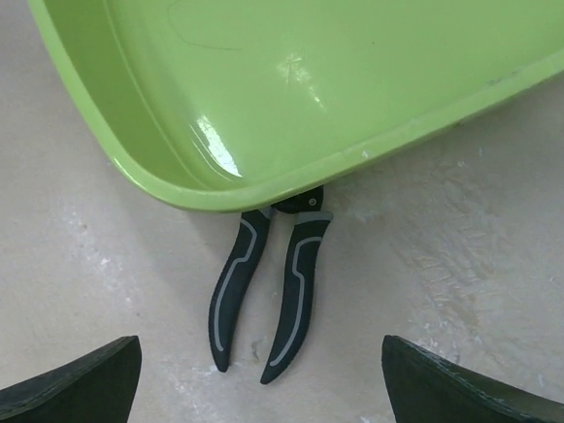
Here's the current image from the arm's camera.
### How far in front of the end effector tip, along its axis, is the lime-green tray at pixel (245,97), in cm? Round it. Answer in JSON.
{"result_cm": 17}

